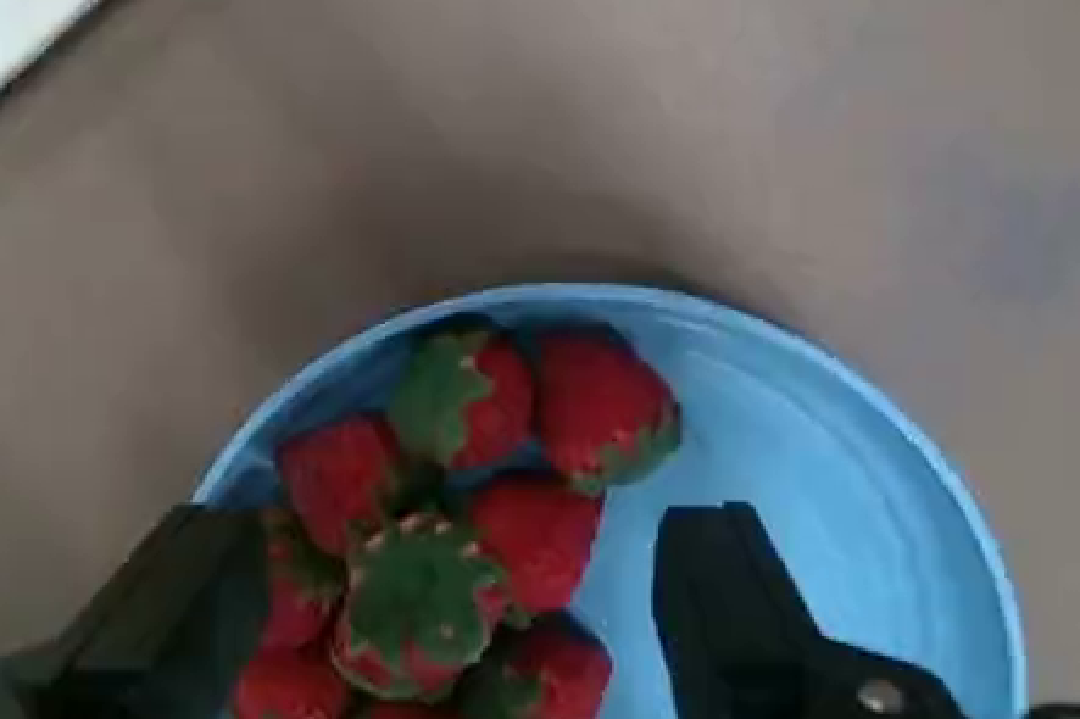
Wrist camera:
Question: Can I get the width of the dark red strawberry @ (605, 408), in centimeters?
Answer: ~3.0 cm.

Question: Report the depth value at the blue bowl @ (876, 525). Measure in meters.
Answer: ~0.222 m.

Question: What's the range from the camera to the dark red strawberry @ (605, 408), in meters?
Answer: ~0.200 m.

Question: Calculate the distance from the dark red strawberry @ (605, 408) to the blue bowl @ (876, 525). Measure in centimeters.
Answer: ~7.6 cm.

